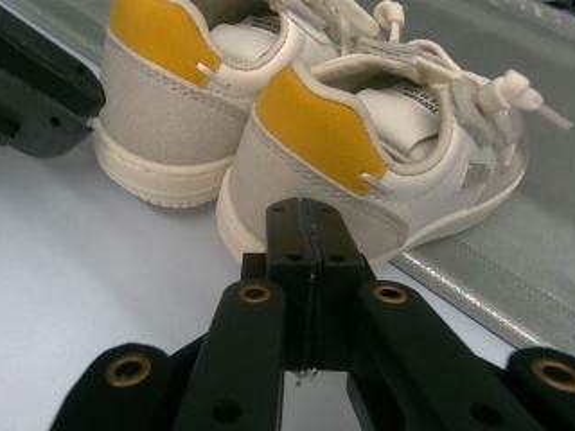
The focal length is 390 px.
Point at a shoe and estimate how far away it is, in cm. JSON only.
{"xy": [423, 139], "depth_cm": 10.2}
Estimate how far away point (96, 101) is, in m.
0.130
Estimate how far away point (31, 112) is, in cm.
11.5
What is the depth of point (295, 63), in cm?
9.0
